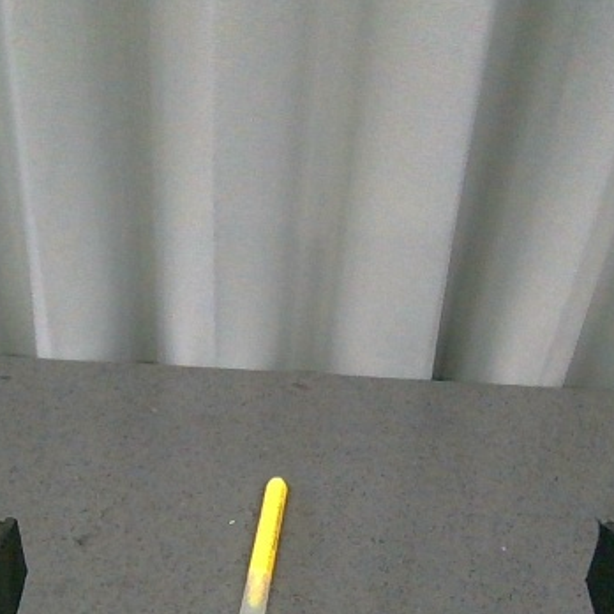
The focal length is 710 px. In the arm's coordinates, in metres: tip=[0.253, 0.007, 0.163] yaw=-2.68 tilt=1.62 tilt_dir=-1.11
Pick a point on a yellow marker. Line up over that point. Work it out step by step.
Yellow marker: pixel (253, 613)
Where the gripper would land: below the picture
Offset right in the picture ≈ 0.011 m
Offset up in the picture ≈ 0.239 m
Picture right, in the arm's axes = (cos(yaw), sin(yaw)) = (cos(-2.68), sin(-2.68)) = (-0.895, -0.445)
Picture up, in the arm's axes = (-sin(yaw), cos(yaw)) = (0.445, -0.895)
Move = offset right · picture right + offset up · picture up = 0.011 · (-0.895, -0.445) + 0.239 · (0.445, -0.895) = (0.097, -0.219) m
Goal = tip + move = (0.253, 0.007) + (0.097, -0.219) = (0.350, -0.212) m
Distance to move = √(0.097² + (-0.219)²) = 0.240 m
Lined up to begin with (within 0.02 m)? 0.240 ≥ 0.02, so no
